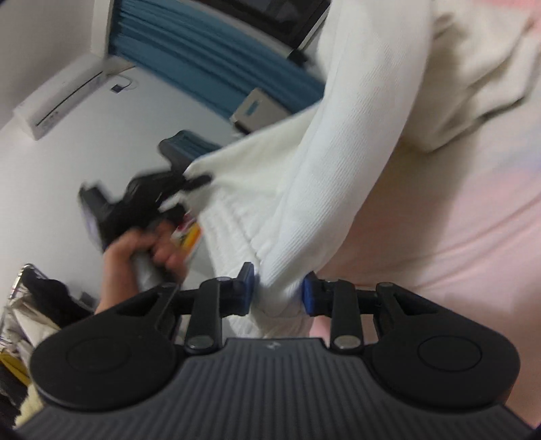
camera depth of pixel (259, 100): 4 feet.
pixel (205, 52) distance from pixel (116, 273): 6 feet.
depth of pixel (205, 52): 5 feet.
